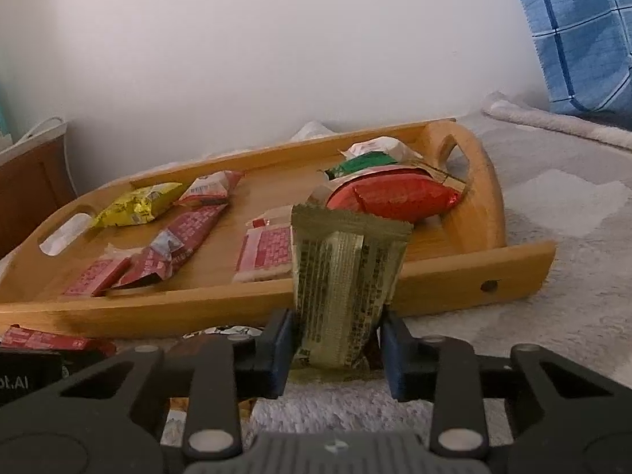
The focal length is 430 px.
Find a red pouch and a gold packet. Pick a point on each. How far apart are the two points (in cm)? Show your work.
Red pouch: at (395, 195), depth ≈ 23.0 cm
Gold packet: at (347, 257), depth ≈ 11.9 cm
Gap across the image ≈ 3.6 cm
Depth gap = 23.0 - 11.9 = 11.1 cm
Distance = sqrt(gap across the image^2 + depth gap^2) = sqrt(3.6^2 + 11.1^2) = 11.7 cm
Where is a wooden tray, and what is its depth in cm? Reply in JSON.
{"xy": [458, 265], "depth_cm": 17.3}
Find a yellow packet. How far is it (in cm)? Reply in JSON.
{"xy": [140, 205], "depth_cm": 33.2}
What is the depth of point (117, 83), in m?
0.654
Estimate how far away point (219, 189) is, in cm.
32.6
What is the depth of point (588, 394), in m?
0.068
